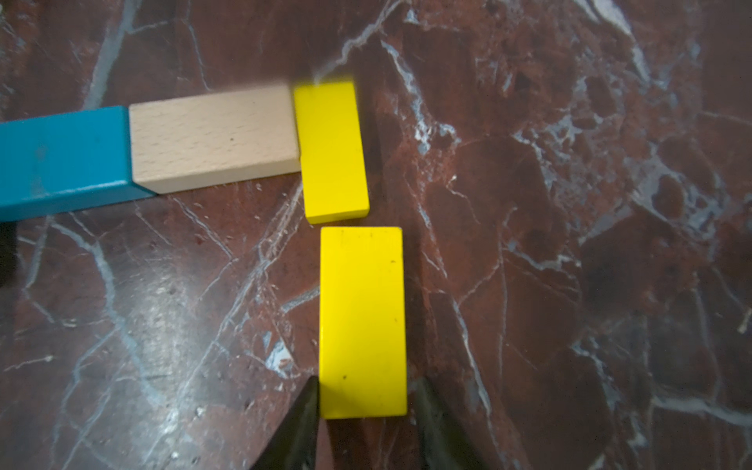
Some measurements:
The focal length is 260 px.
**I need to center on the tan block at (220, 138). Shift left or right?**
left

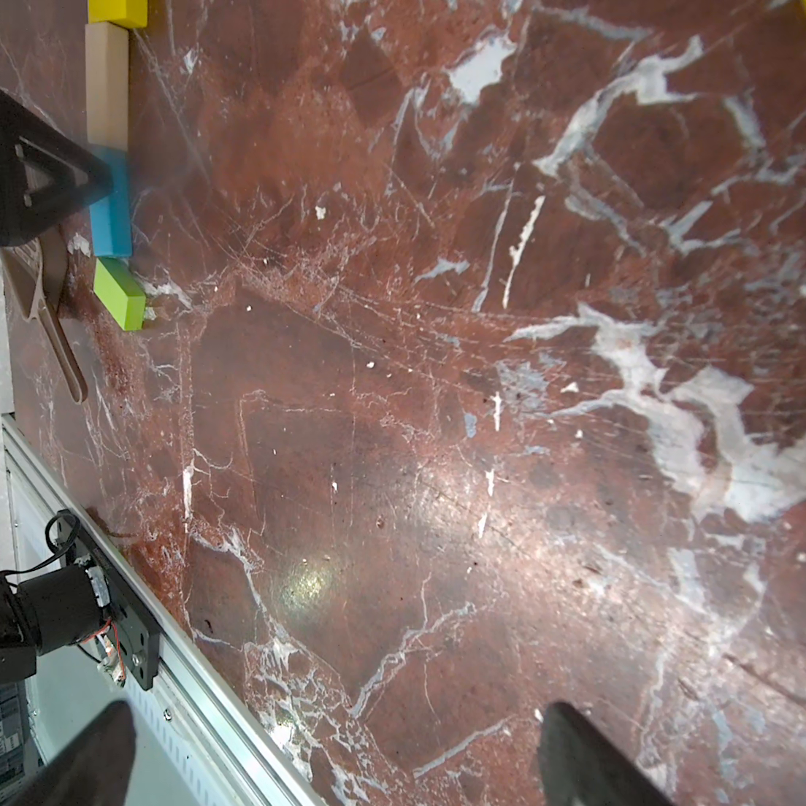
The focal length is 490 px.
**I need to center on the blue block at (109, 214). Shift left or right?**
left

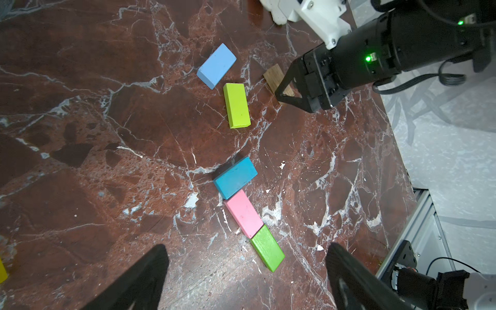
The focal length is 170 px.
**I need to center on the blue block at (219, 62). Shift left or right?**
left

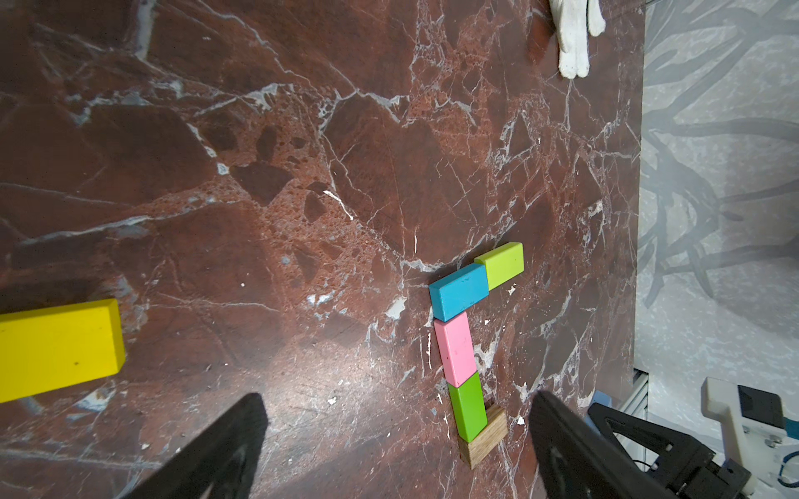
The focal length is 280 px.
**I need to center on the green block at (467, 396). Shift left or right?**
right

